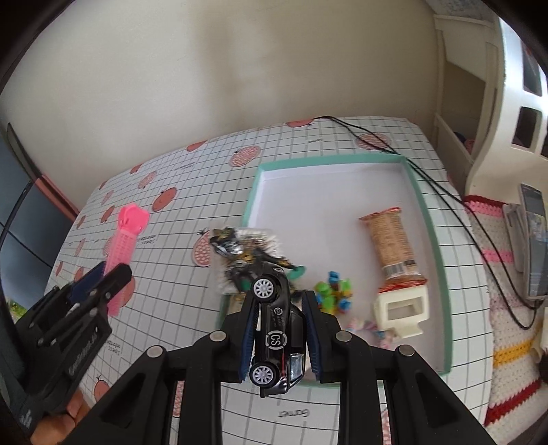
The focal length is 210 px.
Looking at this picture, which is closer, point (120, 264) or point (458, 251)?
point (120, 264)

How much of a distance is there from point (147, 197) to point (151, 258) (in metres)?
0.215

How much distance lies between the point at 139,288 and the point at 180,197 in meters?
0.204

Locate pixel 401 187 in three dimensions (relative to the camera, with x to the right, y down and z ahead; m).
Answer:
(0.181, -0.080, 0.262)

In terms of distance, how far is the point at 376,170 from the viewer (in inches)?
11.50

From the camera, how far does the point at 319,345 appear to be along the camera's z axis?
0.075 metres

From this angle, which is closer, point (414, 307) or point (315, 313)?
point (315, 313)

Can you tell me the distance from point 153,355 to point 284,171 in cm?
32.2

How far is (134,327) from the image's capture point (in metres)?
0.255

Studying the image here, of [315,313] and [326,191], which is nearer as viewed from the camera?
[315,313]

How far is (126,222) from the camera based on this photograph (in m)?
0.144

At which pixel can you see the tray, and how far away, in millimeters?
[328, 160], 308 millimeters

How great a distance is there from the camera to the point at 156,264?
0.315 metres

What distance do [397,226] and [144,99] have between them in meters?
0.786

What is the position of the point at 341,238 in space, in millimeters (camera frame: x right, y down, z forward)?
(77, -5, 245)

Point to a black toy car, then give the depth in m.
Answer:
[277,328], 0.095 m

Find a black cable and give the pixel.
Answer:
[435, 185]

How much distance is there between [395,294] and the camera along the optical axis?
0.172 meters

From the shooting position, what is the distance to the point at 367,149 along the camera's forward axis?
33.4cm

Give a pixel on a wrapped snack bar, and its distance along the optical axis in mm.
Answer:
(390, 239), 208 mm

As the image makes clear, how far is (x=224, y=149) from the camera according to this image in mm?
461
